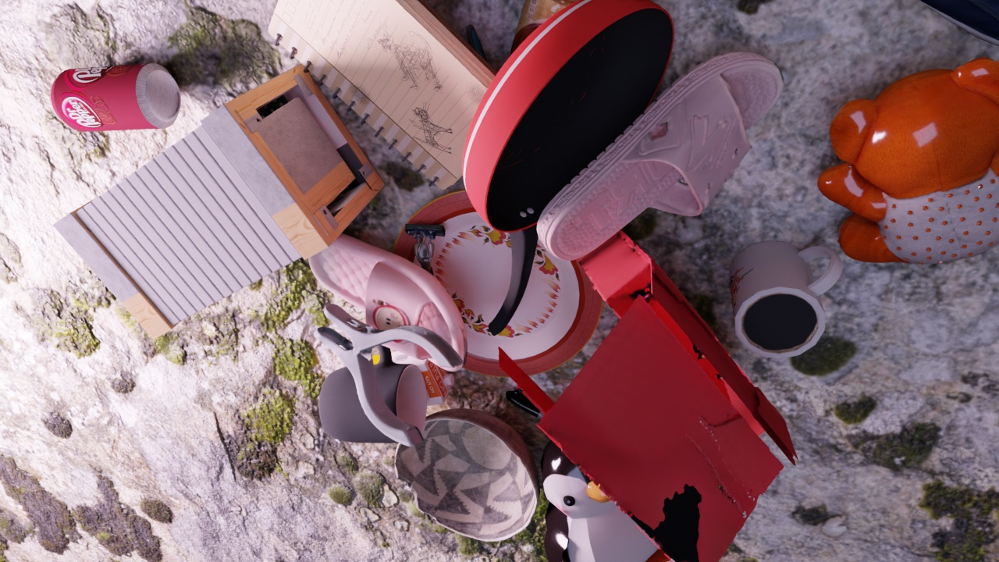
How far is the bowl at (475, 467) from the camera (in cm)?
85.7
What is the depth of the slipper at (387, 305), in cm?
74.8
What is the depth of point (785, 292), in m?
0.619
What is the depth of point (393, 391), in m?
0.744
